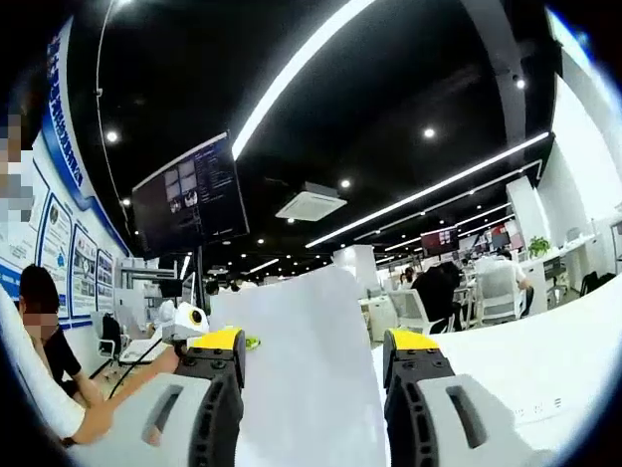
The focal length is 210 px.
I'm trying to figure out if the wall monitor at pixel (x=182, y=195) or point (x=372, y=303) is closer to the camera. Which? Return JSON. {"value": "wall monitor at pixel (x=182, y=195)"}
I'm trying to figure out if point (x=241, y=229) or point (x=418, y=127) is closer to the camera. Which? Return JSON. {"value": "point (x=241, y=229)"}
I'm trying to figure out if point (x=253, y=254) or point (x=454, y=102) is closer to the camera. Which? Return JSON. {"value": "point (x=454, y=102)"}
